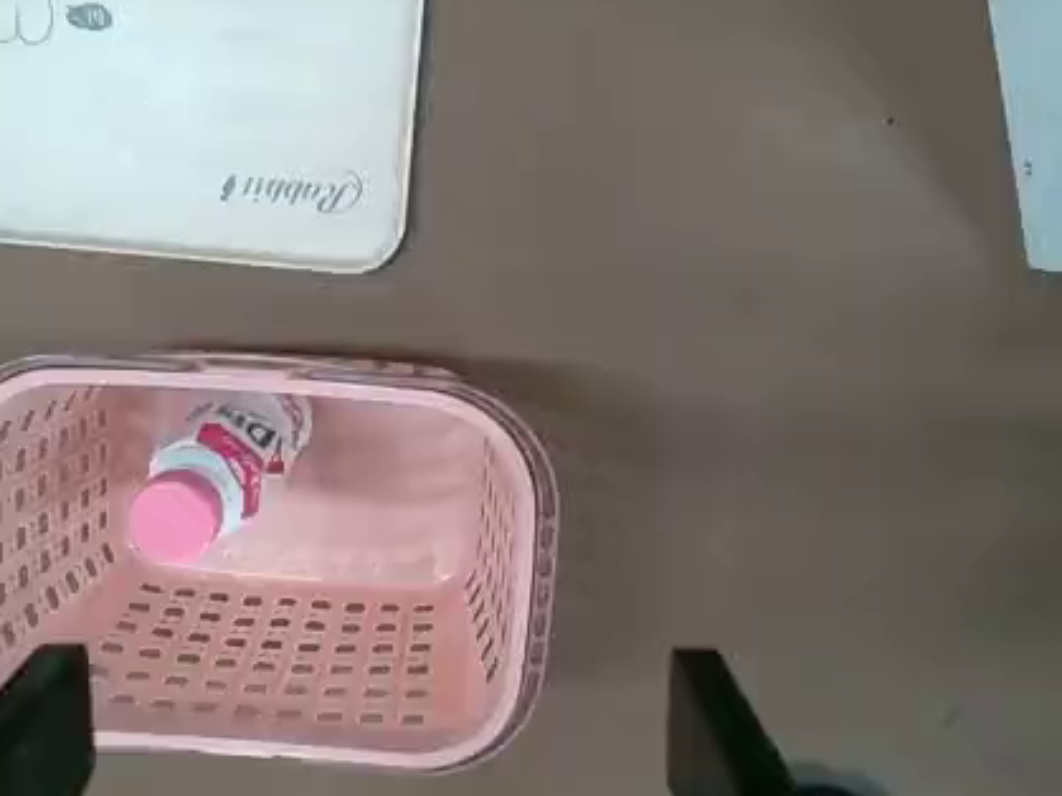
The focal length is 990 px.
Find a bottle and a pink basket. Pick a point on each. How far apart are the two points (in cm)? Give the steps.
Bottle: pixel (211, 475), depth: about 45.3 cm
Pink basket: pixel (368, 622), depth: about 61.8 cm
Gap across the image: about 13.0 cm
Depth gap = 61.8 - 45.3 = 16.5 cm
Total distance = sqrt(gap across the image^2 + depth gap^2) = sqrt(13.0^2 + 16.5^2) = 21.0 cm
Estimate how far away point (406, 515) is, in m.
0.641
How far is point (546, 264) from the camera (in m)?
0.614
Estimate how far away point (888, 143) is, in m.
0.595
